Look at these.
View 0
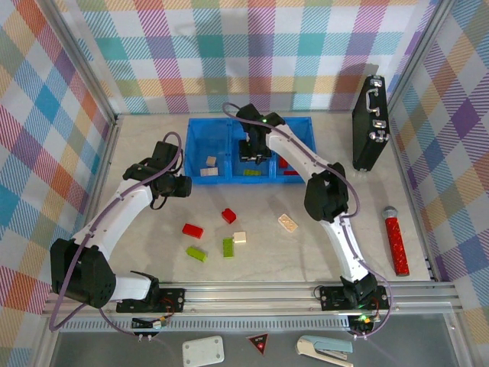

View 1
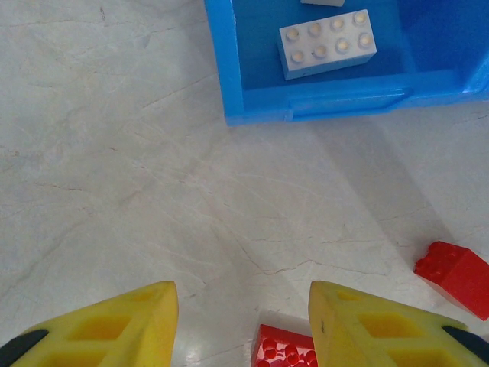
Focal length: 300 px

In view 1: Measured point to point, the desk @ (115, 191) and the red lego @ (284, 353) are 17.3 centimetres apart.
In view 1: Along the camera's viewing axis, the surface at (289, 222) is 23.0 centimetres out.
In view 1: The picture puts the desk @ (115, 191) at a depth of 23.3 centimetres.
